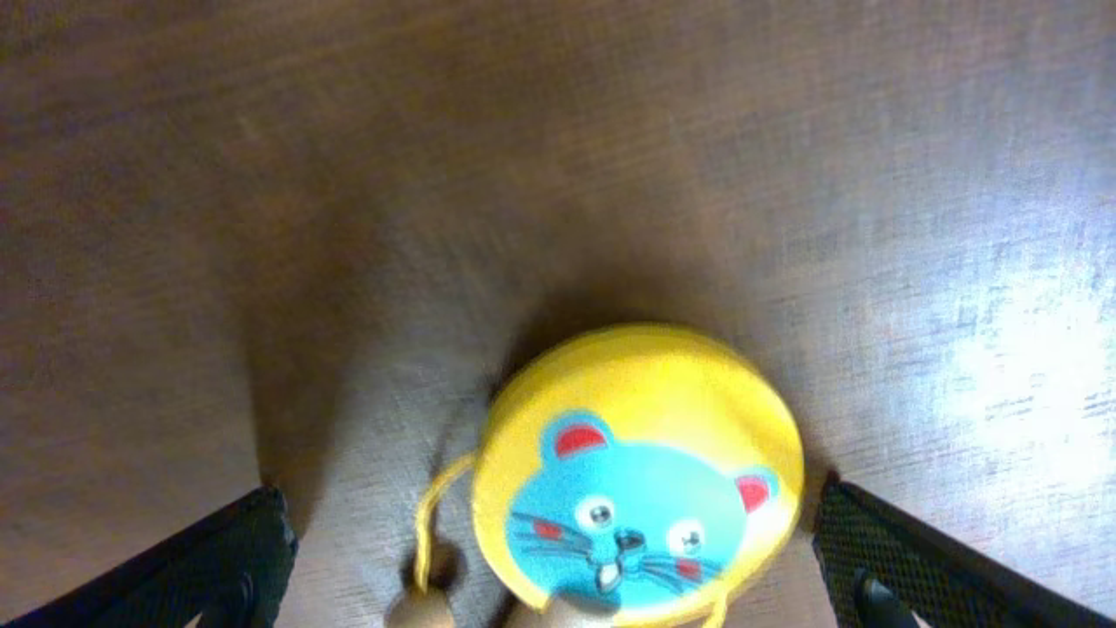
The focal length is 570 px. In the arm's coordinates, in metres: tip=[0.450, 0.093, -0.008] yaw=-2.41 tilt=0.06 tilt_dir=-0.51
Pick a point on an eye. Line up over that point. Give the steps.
Eye: at (595, 513)
Spot straight below the gripper: (554, 515)
Error right in the image ≈ 0.007 m
Error up in the image ≈ 0.010 m
Image right, in the arm's axes = (cos(yaw), sin(yaw)) = (cos(-2.41), sin(-2.41)) = (-0.744, -0.668)
Image up, in the arm's axes = (-sin(yaw), cos(yaw)) = (0.668, -0.744)
Move = error right × image right + error up × image up = 0.007 × (-0.744, -0.668) + 0.010 × (0.668, -0.744) = (0.001, -0.012) m
Target = tip + move = (0.450, 0.093) + (0.001, -0.012) = (0.451, 0.081) m
Distance to move = √(0.001² + (-0.012)²) = 0.012 m
Lined up to begin with (within 0.02 m)? 0.012 < 0.02, so yes
